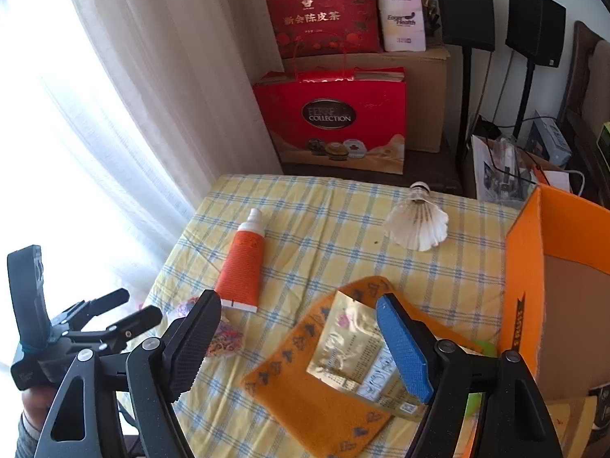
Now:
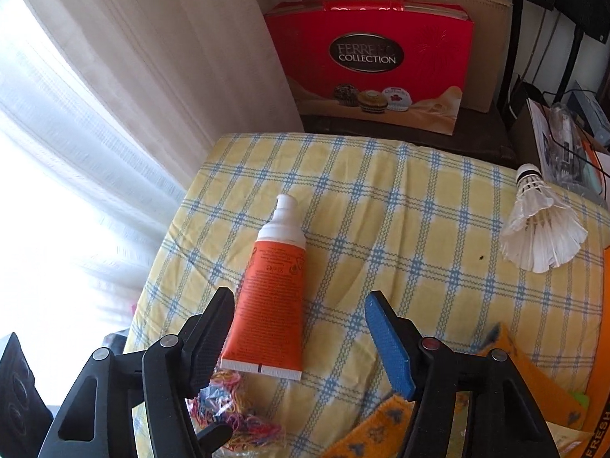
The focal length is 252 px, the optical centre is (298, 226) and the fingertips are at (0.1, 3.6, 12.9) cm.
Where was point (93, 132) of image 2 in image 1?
[137, 162]
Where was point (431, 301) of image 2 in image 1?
[338, 267]
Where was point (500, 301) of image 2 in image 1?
[389, 269]
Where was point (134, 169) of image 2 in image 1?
[160, 193]
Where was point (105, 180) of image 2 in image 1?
[139, 196]
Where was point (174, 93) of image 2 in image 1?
[192, 144]
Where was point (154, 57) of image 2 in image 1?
[181, 118]
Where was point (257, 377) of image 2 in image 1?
[231, 310]
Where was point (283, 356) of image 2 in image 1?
[247, 297]
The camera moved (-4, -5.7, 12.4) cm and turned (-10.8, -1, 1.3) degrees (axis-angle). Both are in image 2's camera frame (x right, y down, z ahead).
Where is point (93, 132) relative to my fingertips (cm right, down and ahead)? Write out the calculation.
Match in image 1: (137, 162)
Lens distortion: too large to triangulate
Depth by eye ≈ 16.5 cm
Right of the camera ≈ -19.3 cm
Down from the camera ≈ -8.9 cm
Offset = (right, down, depth) - fingertips = (-19.3, -8.9, 16.5) - (0.1, 3.6, 12.9) = (-19.4, -12.5, 3.6) cm
Between the fingers? no
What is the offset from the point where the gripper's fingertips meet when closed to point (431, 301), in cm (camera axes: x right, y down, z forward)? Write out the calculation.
Match in image 1: (338, 267)
Lens distortion: too large to triangulate
Depth by eye ≈ 14.3 cm
Right of the camera ≈ 8.7 cm
Down from the camera ≈ 4.9 cm
Offset = (right, down, depth) - fingertips = (8.7, 4.9, 14.3) - (0.1, 3.6, 12.9) = (8.6, 1.3, 1.4) cm
Between the fingers? no
